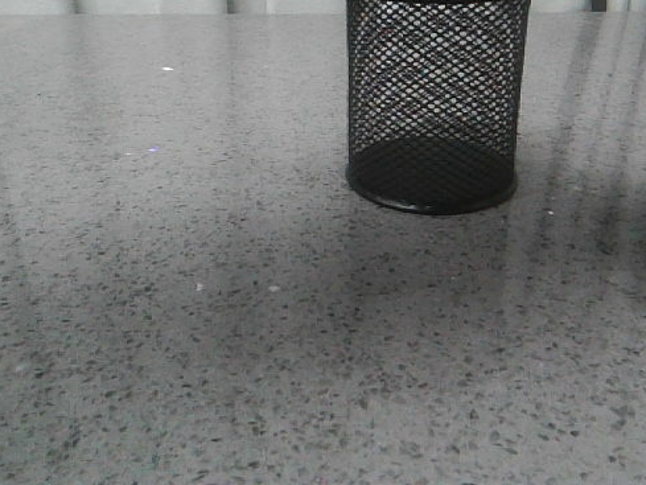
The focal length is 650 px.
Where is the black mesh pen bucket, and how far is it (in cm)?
(437, 54), 25.3 cm
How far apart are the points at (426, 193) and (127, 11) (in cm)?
54.0
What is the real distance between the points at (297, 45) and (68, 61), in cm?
24.7
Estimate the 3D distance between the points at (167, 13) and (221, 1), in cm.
5.7
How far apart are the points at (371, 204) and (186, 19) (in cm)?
45.5
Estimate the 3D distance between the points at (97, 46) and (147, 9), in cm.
7.4
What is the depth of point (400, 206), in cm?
28.3
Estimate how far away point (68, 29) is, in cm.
68.0
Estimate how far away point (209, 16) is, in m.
0.672
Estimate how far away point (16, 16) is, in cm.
66.9
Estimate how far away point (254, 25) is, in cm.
71.7
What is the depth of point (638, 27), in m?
0.689
